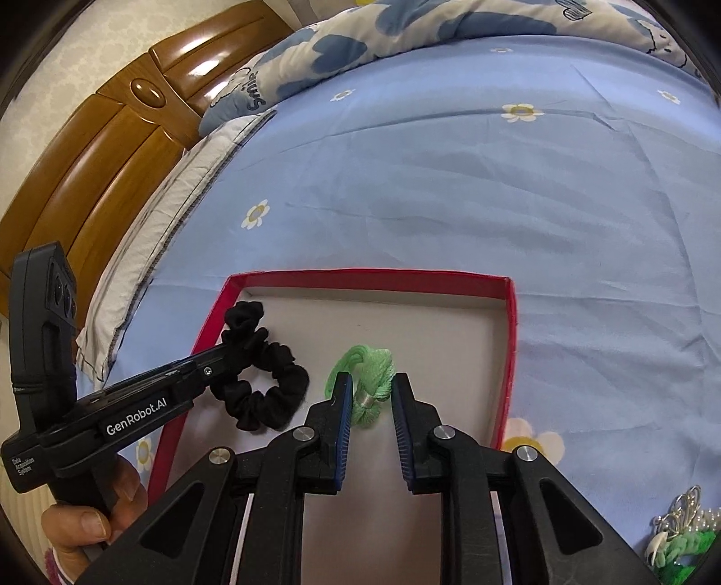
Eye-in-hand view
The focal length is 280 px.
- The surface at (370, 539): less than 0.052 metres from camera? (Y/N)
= N
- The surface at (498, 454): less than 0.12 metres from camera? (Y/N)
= Y
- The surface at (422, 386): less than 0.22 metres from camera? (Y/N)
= Y
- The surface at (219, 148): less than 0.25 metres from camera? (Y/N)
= N
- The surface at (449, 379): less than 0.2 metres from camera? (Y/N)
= Y
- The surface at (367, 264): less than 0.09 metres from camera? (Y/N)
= N
